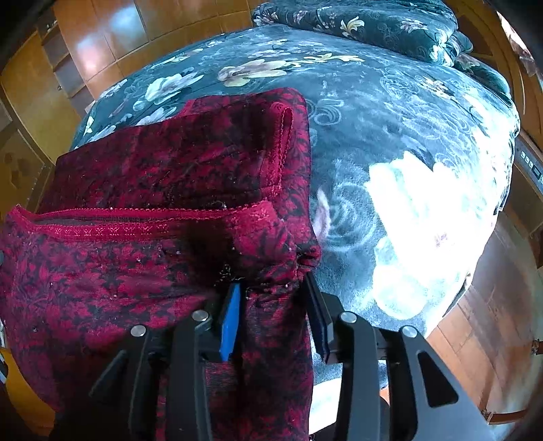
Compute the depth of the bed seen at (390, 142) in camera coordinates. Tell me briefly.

That's 18.5 cm.

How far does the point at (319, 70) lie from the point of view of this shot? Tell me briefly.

Looks like 30.2 cm.

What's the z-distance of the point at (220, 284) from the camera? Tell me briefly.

That's 11.3 cm.

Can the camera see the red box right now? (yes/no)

No.

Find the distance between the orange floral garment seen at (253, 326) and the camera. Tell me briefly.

I don't see an orange floral garment.

